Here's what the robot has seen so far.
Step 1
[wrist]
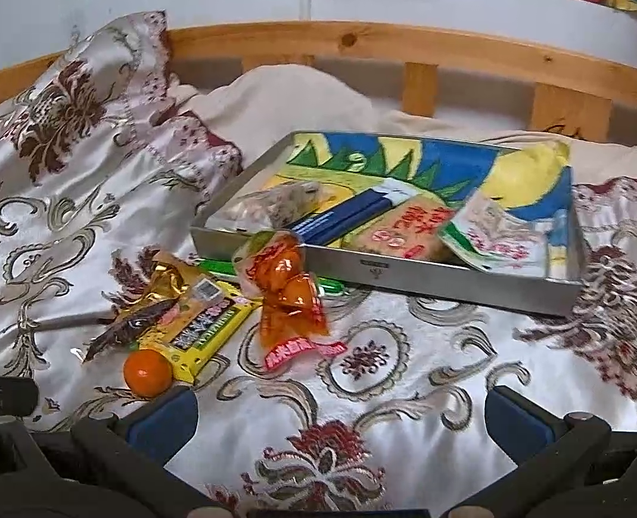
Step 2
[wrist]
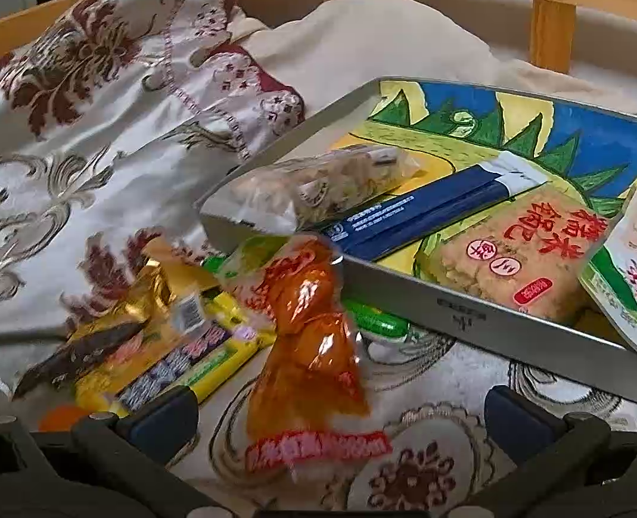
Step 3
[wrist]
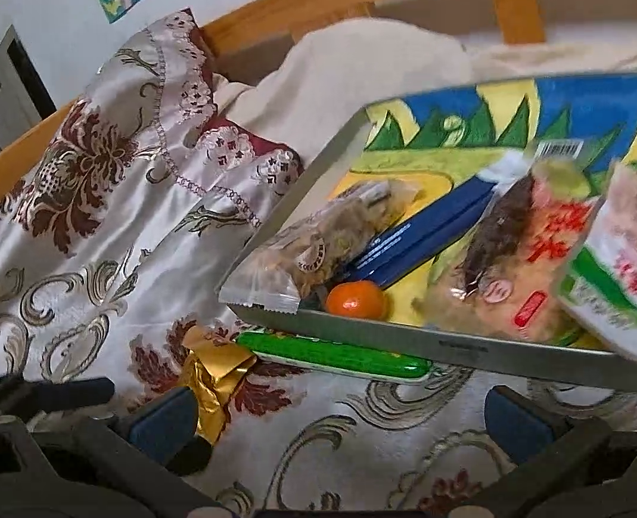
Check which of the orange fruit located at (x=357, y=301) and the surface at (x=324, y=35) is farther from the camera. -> the surface at (x=324, y=35)
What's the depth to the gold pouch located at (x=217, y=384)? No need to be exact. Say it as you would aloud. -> twenty-eight centimetres
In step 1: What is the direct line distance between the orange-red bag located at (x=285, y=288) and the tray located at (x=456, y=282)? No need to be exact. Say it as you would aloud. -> thirteen centimetres
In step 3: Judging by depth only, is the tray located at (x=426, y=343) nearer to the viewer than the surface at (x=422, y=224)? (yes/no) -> yes
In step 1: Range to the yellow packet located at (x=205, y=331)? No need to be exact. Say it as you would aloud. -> thirty-three centimetres
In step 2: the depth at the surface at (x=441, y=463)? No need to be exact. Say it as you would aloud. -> seventeen centimetres
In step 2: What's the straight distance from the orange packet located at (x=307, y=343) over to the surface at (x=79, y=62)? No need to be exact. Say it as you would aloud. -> thirty-seven centimetres
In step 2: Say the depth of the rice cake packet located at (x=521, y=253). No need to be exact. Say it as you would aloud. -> twenty-one centimetres
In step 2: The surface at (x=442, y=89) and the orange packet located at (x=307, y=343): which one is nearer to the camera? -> the orange packet located at (x=307, y=343)
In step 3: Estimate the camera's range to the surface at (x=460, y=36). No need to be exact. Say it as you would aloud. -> forty-three centimetres
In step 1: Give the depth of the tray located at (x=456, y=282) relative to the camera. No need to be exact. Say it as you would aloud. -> thirty-three centimetres
